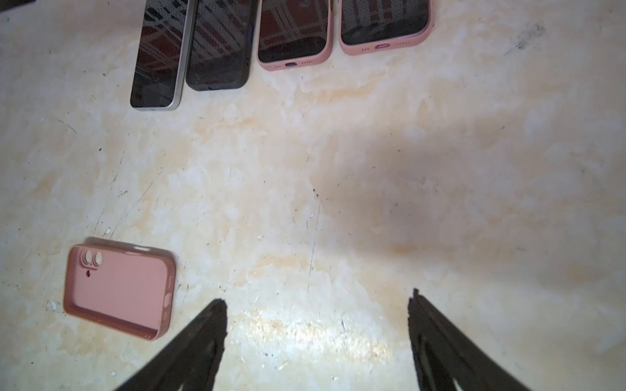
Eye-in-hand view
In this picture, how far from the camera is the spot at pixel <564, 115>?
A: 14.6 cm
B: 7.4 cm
A
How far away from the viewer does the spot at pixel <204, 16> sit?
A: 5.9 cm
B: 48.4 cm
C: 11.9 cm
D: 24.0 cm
D
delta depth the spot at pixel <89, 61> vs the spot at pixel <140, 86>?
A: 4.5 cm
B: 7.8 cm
A
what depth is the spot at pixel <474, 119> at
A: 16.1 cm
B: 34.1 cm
A
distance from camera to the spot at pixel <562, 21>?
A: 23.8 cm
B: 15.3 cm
B
